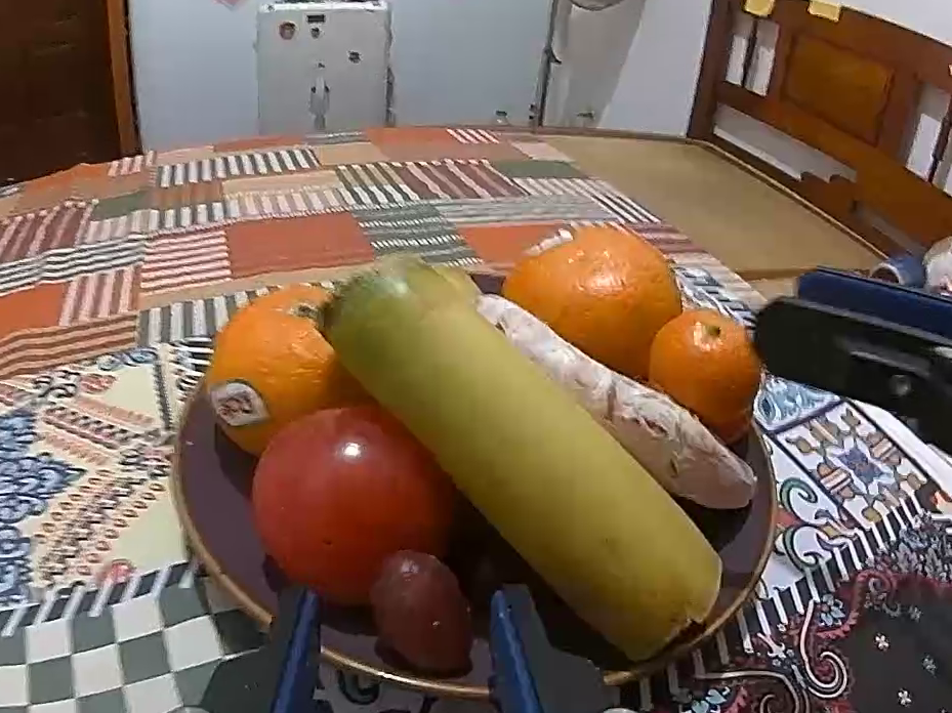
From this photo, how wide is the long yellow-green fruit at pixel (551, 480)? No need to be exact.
About 3 cm
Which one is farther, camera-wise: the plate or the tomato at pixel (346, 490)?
The plate
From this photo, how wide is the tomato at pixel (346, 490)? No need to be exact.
About 4 cm
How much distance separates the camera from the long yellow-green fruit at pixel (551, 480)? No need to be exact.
About 13 cm
